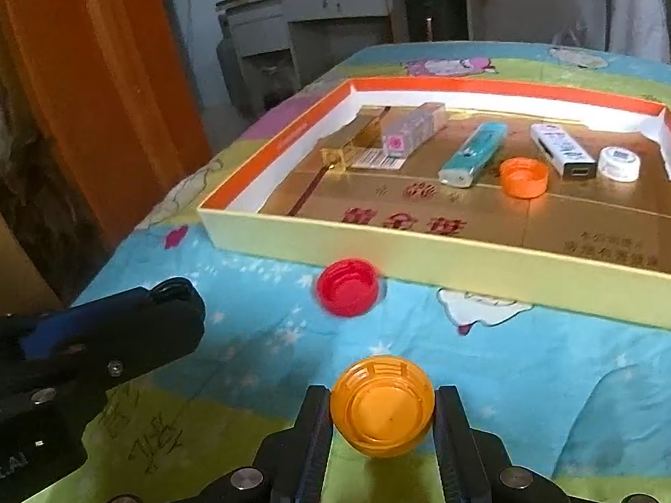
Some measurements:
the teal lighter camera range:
10 in
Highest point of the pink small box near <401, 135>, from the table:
1 in
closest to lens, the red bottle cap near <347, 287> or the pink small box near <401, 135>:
the red bottle cap
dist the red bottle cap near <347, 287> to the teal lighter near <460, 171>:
4 in
